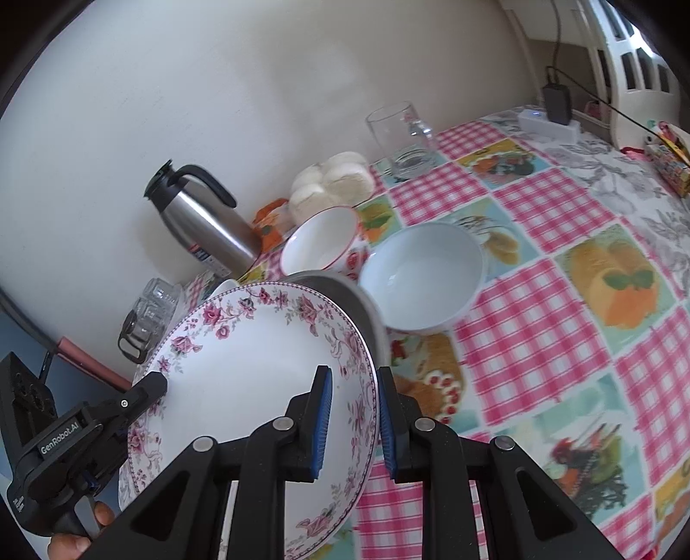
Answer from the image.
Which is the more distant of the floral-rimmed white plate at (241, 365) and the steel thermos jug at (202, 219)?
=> the steel thermos jug
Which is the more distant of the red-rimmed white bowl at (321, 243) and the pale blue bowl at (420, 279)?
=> the red-rimmed white bowl
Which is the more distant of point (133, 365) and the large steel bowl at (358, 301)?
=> point (133, 365)
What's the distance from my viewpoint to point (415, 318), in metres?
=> 0.230 m
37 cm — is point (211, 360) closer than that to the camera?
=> yes
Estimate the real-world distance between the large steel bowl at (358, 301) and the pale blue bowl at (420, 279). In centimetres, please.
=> 6.8 cm
